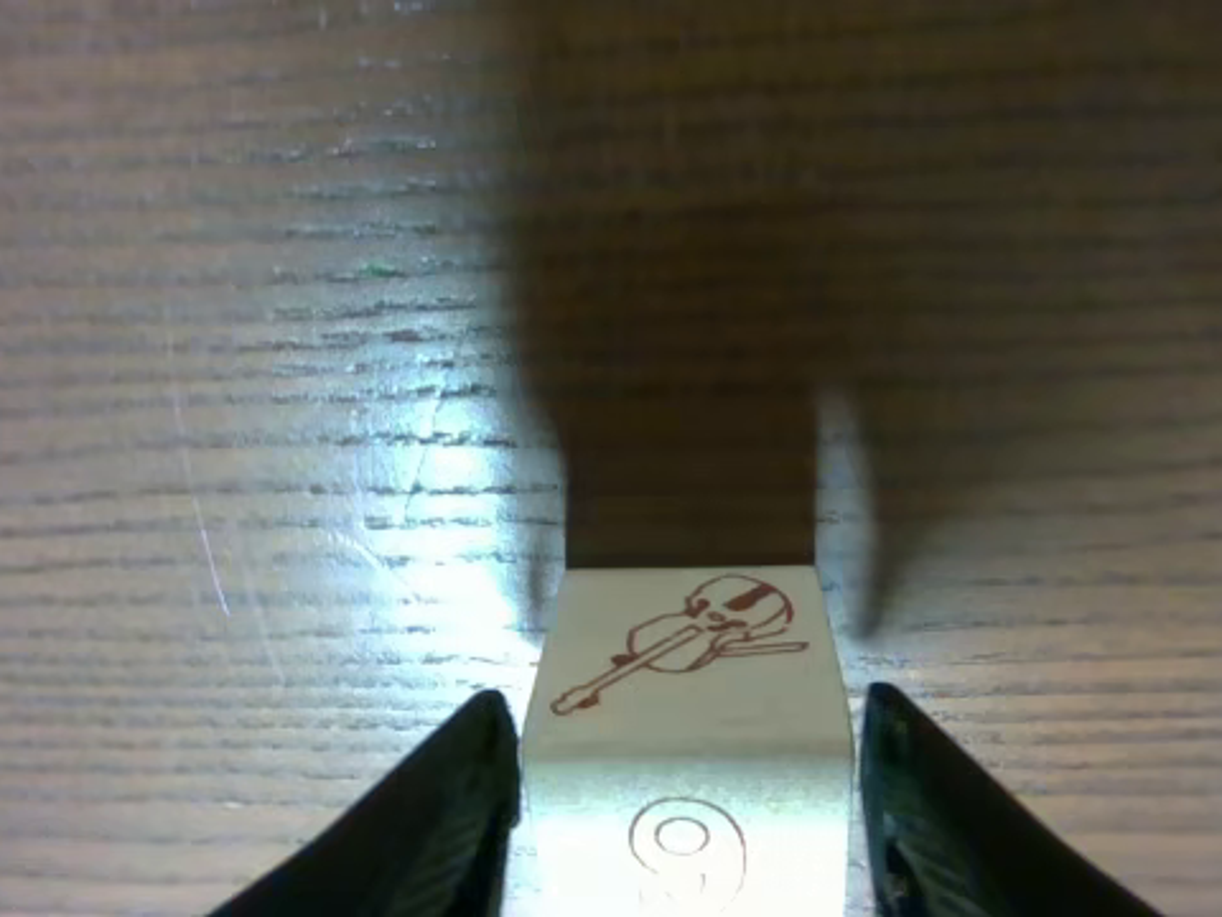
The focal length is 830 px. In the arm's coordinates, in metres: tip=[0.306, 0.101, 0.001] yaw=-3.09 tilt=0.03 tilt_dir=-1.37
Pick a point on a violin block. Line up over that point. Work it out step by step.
Violin block: at (688, 742)
Going straight down, the gripper lands at: (670, 758)
Offset right in the picture ≈ 0.002 m
Offset up in the picture ≈ 0.016 m
Picture right, in the arm's axes = (cos(yaw), sin(yaw)) = (cos(-3.09), sin(-3.09)) = (-0.999, -0.052)
Picture up, in the arm's axes = (-sin(yaw), cos(yaw)) = (0.052, -0.999)
Move = offset right × picture right + offset up × picture up = 0.002 × (-0.999, -0.052) + 0.016 × (0.052, -0.999) = (-0.001, -0.016) m
New position = tip + move = (0.306, 0.101) + (-0.001, -0.016) = (0.305, 0.085) m
Length of the move = √((-0.001)² + (-0.016)²) = 0.016 m
Lined up already (within 0.02 m)? 0.016 < 0.02, so yes
